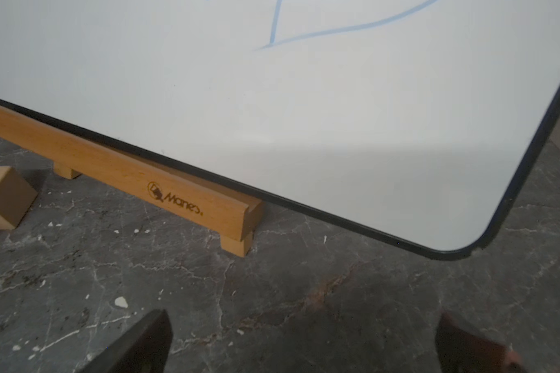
left/right + up/down from the gripper axis to the whiteboard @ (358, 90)
Measure in m. Leave out the unit. Positive means right and up.
+0.023, +0.059
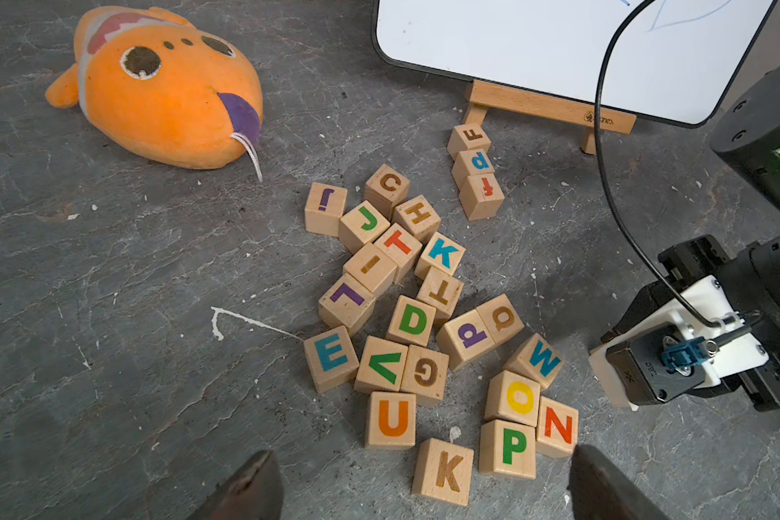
left/right + up/down from the gripper axis to the whiteboard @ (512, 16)
Measure in m. Leave out the unit. Use signs: + is right and up.
+0.084, +0.127
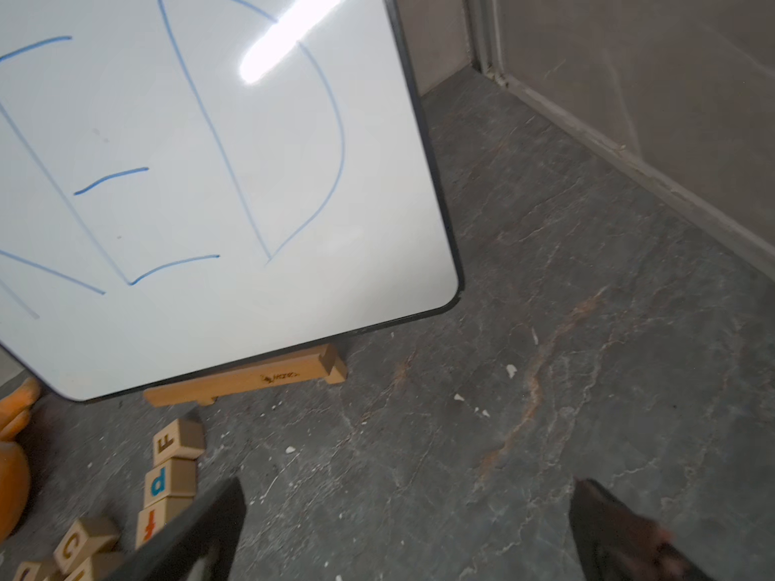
left/right + up/down from the gripper axis to the whiteboard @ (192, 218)
Measure in m. Leave out the unit. Use signs: + is right and up.
-0.156, +0.031
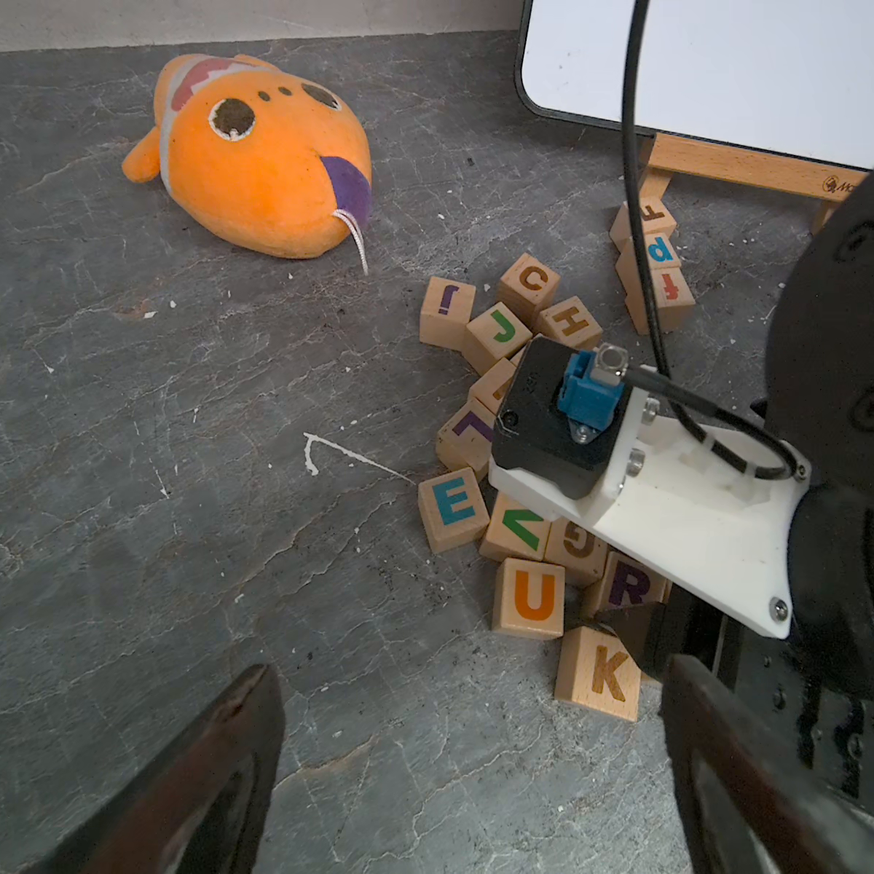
left/right + up/down from the gripper axis to the whiteboard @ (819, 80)
Measure in m. Leave out the unit. Positive means right and up.
+0.240, +0.130
